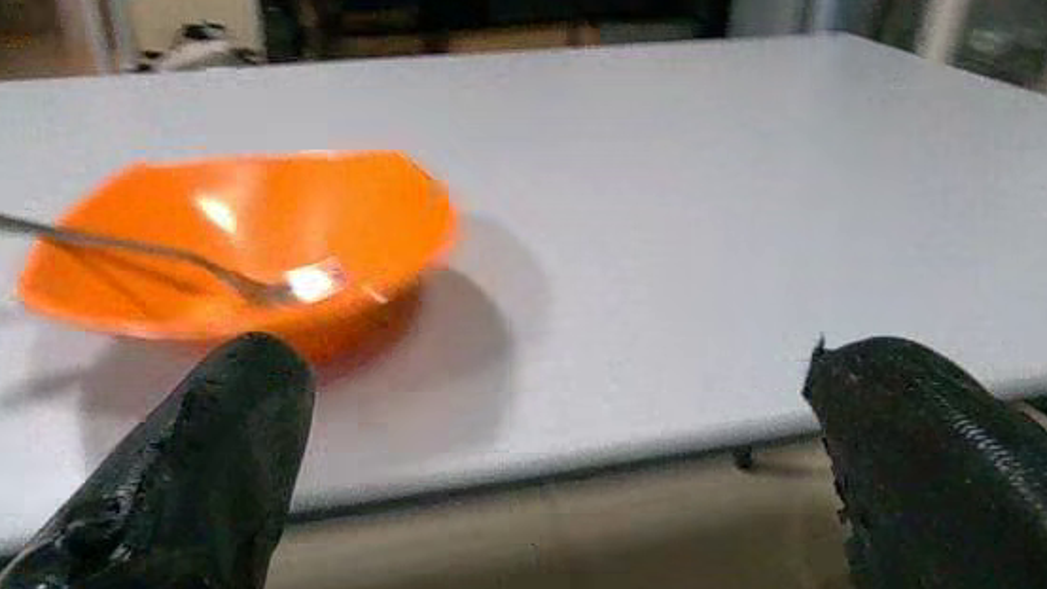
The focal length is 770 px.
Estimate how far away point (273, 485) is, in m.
0.086
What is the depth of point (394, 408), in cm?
31.9
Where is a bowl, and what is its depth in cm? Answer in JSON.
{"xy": [354, 224], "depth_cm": 38.8}
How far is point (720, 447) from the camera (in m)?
0.309
